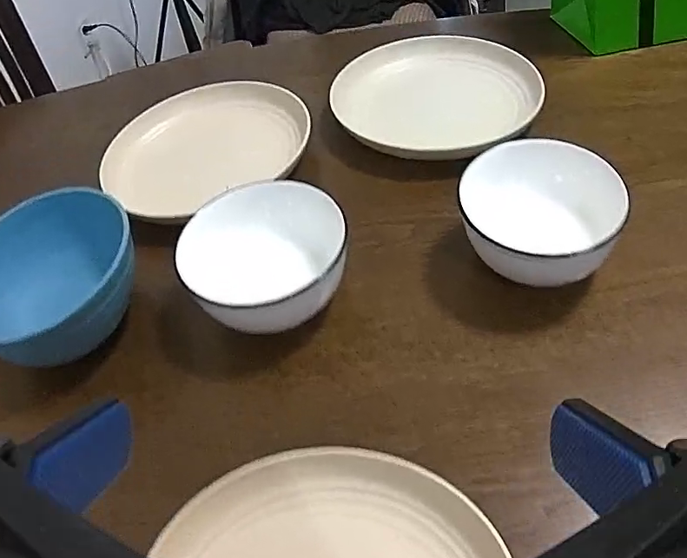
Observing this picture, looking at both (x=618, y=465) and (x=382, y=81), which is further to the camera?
(x=382, y=81)

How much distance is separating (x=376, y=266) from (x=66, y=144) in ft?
1.323

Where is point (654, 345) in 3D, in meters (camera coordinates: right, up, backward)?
(0.204, -0.046, -0.389)

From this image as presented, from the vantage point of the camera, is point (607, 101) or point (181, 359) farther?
point (607, 101)

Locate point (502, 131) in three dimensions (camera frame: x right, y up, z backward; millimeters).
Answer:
(140, 129, -546)

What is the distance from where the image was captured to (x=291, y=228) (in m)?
0.462

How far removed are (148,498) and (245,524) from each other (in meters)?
0.073

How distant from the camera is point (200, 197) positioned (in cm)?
54.5

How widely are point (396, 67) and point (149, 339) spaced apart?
0.367 meters

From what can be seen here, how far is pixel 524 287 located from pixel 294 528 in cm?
22.6

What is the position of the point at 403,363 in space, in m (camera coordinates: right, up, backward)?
(0.038, -0.054, -0.412)

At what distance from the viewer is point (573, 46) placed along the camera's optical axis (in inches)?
25.44

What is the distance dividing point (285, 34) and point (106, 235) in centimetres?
96.5

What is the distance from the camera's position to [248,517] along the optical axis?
0.339 m

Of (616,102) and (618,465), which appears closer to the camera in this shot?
(618,465)

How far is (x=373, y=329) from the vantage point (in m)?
0.434

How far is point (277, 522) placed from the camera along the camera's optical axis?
33.8 cm

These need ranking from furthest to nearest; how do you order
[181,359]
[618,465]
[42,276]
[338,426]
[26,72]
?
[26,72]
[42,276]
[181,359]
[338,426]
[618,465]

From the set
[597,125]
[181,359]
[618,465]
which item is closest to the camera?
[618,465]

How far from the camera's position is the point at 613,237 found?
0.378 metres

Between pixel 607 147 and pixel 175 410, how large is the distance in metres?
0.414

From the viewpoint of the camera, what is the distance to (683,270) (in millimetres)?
425

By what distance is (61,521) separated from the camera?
0.068 metres
